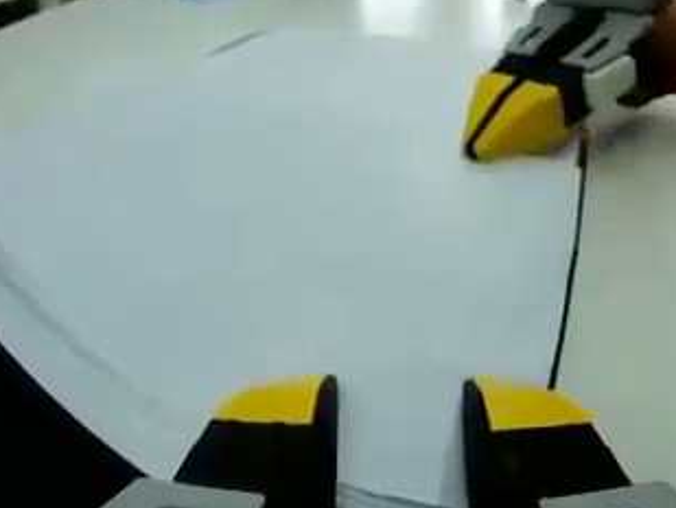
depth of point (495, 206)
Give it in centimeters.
19.3 cm
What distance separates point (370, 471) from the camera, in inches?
4.4 in
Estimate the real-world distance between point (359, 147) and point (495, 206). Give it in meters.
0.081 m
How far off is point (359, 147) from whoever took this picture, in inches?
9.4 in
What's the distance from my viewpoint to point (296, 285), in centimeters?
16.5 cm
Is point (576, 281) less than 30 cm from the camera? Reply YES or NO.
YES
